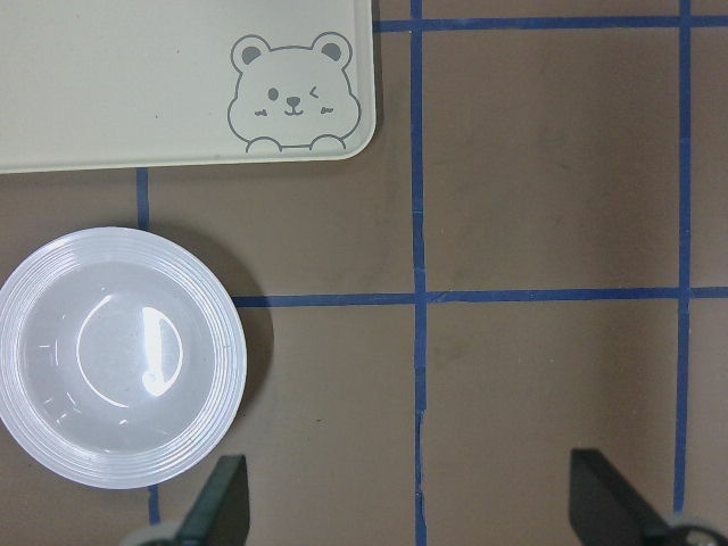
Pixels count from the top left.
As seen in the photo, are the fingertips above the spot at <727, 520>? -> Yes
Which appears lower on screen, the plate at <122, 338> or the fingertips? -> The fingertips
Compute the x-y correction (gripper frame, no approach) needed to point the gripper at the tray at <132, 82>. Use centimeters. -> Left: 21.8 centimeters, up: 19.0 centimeters
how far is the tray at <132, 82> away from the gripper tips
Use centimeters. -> 43.4 centimeters
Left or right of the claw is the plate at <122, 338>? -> Left
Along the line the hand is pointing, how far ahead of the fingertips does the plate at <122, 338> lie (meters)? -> 0.310 meters
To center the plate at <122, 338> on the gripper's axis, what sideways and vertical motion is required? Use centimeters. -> Left: 23.1 centimeters, down: 3.5 centimeters
